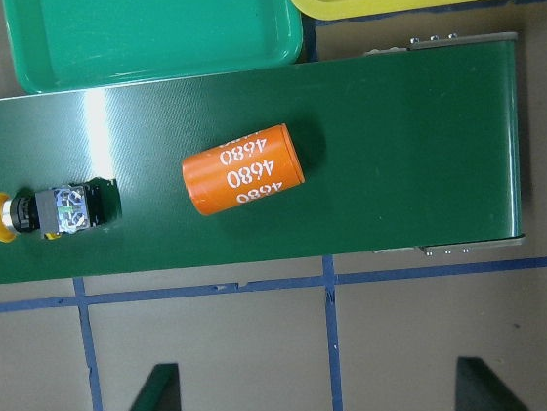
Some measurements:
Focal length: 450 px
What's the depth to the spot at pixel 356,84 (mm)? 341
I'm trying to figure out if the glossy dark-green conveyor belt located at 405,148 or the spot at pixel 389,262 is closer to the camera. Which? glossy dark-green conveyor belt located at 405,148
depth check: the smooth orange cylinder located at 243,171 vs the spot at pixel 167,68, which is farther spot at pixel 167,68
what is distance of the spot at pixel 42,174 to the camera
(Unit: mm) 368
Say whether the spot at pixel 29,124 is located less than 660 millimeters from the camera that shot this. Yep.
